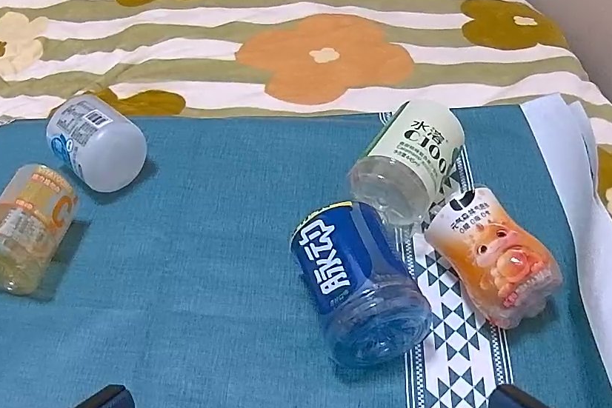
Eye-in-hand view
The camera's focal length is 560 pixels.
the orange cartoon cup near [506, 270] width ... 54 mm
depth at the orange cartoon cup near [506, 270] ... 318 mm
